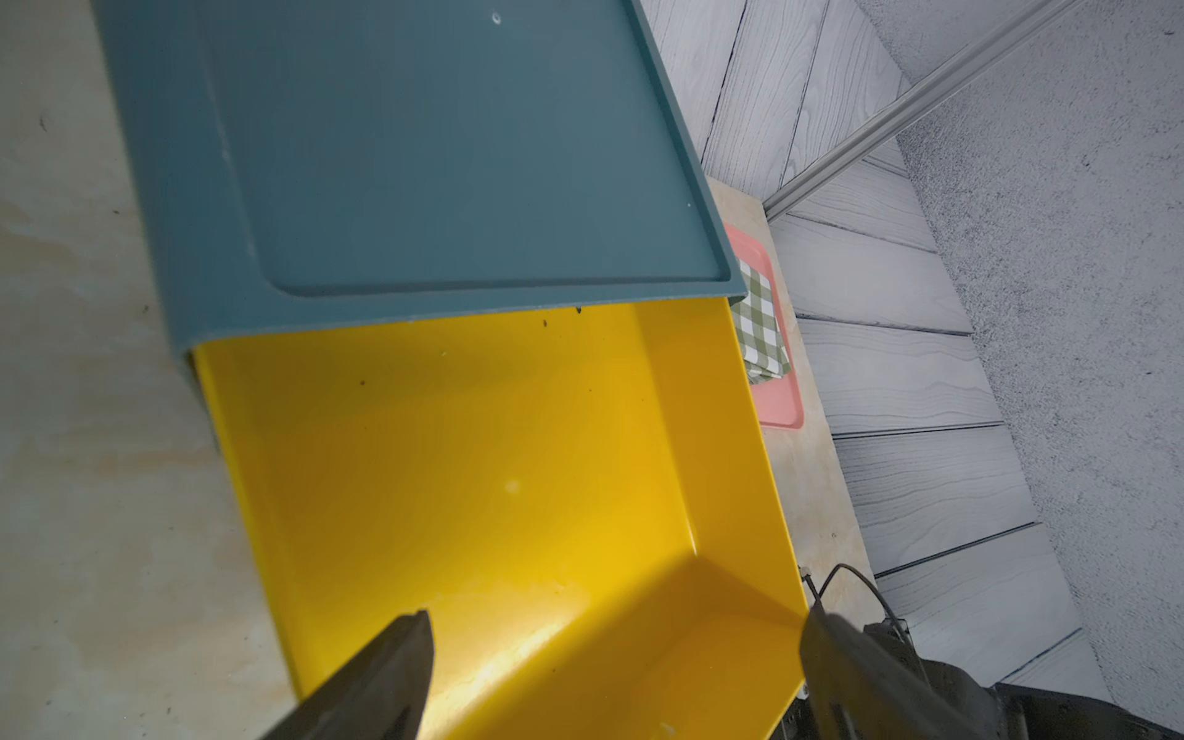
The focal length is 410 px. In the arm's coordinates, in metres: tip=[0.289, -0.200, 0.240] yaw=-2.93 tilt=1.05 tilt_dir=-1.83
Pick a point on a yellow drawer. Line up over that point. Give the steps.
Yellow drawer: at (512, 447)
Spot straight below the gripper: (465, 606)
Error right in the image ≈ 0.009 m
Error up in the image ≈ 0.058 m
Image right, in the arm's axes = (cos(yaw), sin(yaw)) = (cos(-2.93), sin(-2.93)) = (-0.978, -0.210)
Image up, in the arm's axes = (-sin(yaw), cos(yaw)) = (0.210, -0.978)
Move = error right × image right + error up × image up = 0.009 × (-0.978, -0.210) + 0.058 × (0.210, -0.978) = (0.003, -0.059) m
Target = tip + move = (0.289, -0.200) + (0.003, -0.059) = (0.292, -0.259) m
Length of the move = √(0.003² + (-0.059)²) = 0.059 m
Lined up already (within 0.02 m)? 0.059 ≥ 0.02, so no
